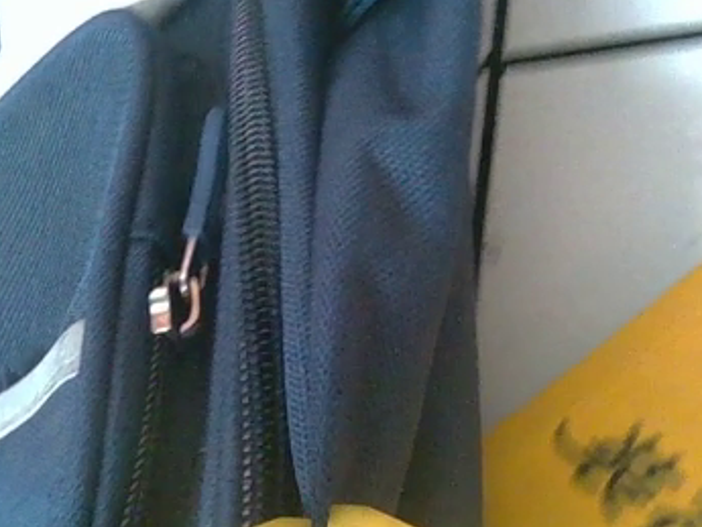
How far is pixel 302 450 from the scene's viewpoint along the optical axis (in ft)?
0.33

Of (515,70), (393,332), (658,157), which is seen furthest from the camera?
(515,70)

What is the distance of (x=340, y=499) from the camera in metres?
0.10

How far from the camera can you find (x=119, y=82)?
151mm

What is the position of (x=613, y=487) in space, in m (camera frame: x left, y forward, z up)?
(-0.045, 0.140, -0.038)

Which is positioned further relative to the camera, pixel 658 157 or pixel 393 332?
pixel 658 157

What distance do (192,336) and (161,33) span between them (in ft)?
0.24

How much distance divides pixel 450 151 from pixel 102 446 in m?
0.07

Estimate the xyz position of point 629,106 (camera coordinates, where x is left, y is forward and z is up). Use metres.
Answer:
(-0.057, 0.167, 0.032)

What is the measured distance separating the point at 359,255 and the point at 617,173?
7.8 cm

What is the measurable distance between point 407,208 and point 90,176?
0.227 feet

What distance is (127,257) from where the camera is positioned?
0.13 m

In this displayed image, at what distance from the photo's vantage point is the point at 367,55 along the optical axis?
0.13 m

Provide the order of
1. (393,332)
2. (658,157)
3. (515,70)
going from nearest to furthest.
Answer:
(393,332) < (658,157) < (515,70)

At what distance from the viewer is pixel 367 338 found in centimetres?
10.8

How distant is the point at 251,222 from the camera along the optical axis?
0.12m

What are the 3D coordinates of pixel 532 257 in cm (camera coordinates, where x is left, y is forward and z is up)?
(-3.8, 17.2, 0.1)

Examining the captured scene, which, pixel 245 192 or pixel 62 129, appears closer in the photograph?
pixel 245 192

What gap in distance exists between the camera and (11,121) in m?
0.18

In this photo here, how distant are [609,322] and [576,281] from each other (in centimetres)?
1.1

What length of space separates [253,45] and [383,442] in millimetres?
66

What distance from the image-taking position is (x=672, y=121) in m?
0.16

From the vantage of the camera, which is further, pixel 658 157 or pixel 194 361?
pixel 658 157
